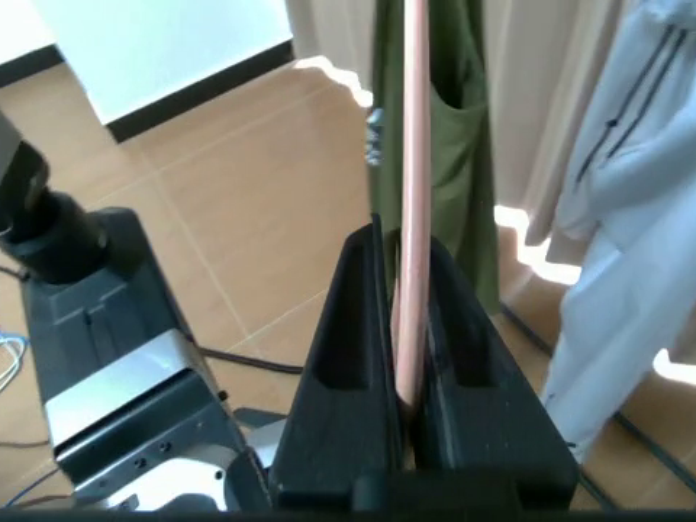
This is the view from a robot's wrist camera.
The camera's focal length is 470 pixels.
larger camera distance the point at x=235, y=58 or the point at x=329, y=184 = The point at x=235, y=58
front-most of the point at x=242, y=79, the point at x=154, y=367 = The point at x=154, y=367
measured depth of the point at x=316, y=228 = 1.43 m
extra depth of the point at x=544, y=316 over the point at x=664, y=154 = 0.76 m
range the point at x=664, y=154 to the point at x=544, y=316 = 0.82 m
